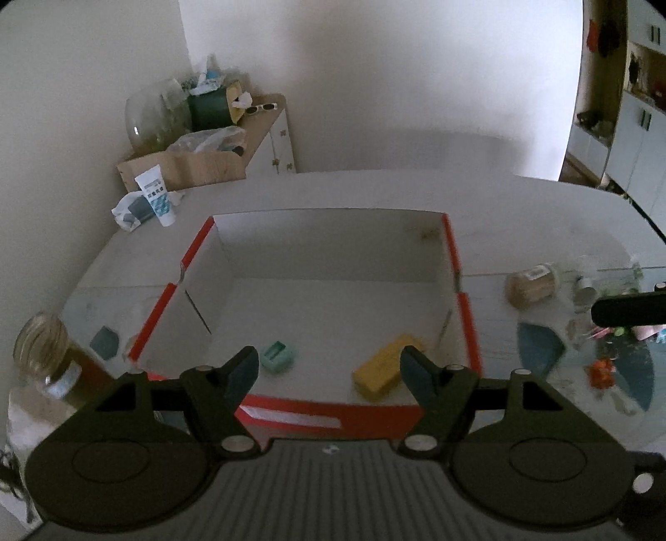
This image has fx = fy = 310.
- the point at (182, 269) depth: 11.9 inches
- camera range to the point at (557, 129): 39.9 inches
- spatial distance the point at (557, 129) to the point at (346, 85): 38.1 inches
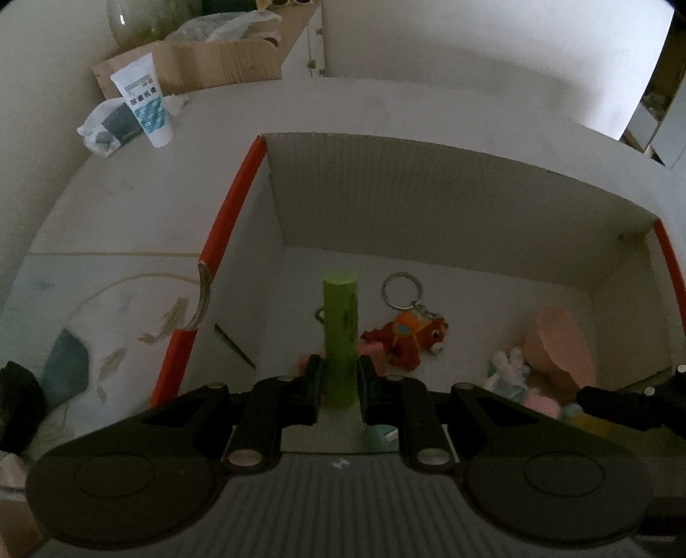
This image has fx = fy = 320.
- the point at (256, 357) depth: 8.0 inches
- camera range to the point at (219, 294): 5.3 inches
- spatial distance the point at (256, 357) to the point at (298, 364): 1.1 inches
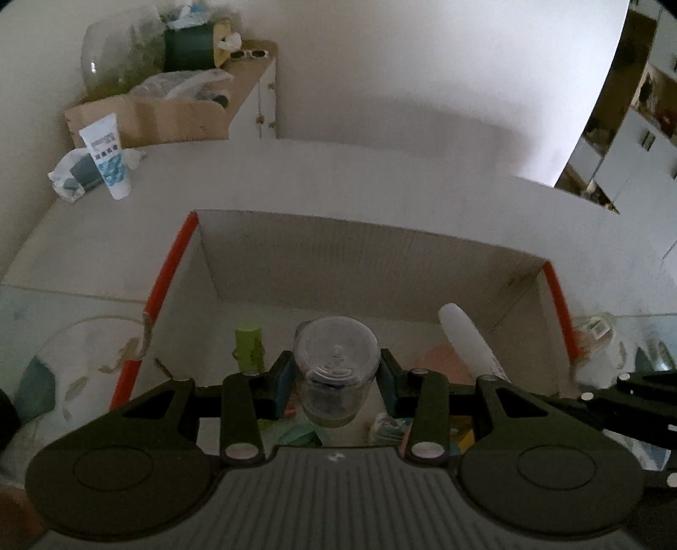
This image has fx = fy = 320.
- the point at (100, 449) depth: 1.9 inches
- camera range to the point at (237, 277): 10.2 inches
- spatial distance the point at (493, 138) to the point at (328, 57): 27.8 inches
